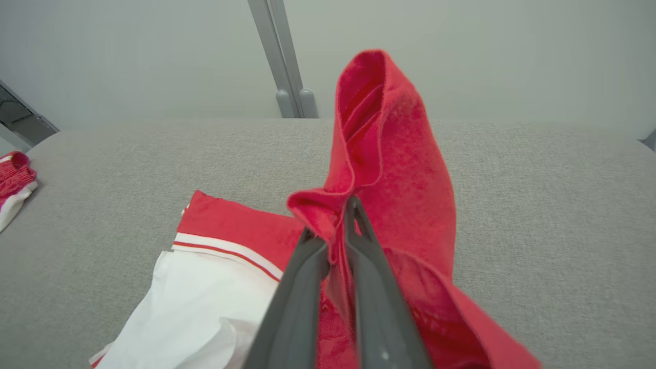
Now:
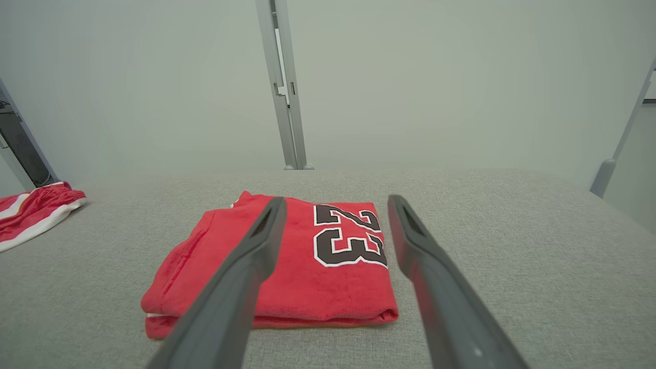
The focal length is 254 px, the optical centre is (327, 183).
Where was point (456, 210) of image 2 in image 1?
[484, 226]
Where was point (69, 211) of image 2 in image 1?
[21, 201]
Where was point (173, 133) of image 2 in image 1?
[135, 56]
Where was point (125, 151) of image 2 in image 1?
[91, 81]
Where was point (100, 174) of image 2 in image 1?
[76, 107]
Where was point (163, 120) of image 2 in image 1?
[118, 40]
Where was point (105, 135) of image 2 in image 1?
[63, 63]
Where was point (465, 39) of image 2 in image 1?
out of view
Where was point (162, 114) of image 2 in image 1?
[114, 31]
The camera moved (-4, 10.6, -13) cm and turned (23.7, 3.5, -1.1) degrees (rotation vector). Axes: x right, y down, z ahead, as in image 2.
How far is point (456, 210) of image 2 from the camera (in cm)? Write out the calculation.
Match in image 1: (484, 226)
Lens distortion: small
With the camera's turn undone = (484, 226) rotated by (-23.7, -3.5, 1.1) degrees = (486, 349)
Disparity in y = 349 - 210 = 139 px
Pixels from centre = 349 - 183 = 166 px
Depth = (focal length × move down - pixels from centre × move ahead) / disparity = (254 × 10.6 - 166 × (-13)) / 139 = (2692.4 - (-2158)) / 139 = 4850.4 / 139 = 34.9 cm
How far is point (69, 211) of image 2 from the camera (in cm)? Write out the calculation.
Match in image 1: (21, 201)
Lens distortion: too large to triangulate
Depth ≈ 42.0 cm
